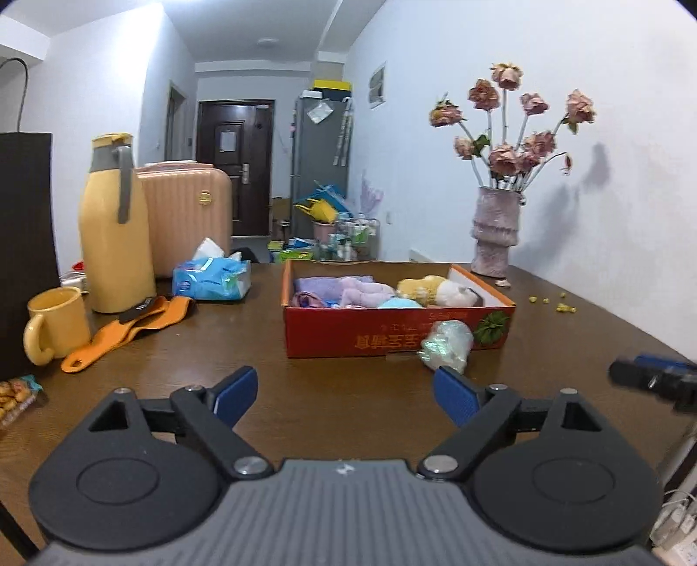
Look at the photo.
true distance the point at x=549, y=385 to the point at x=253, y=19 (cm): 370.6
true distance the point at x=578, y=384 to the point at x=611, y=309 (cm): 44.4
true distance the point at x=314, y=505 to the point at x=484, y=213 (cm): 84.1
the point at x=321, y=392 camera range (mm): 335
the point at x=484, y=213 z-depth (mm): 770
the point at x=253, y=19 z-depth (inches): 92.1
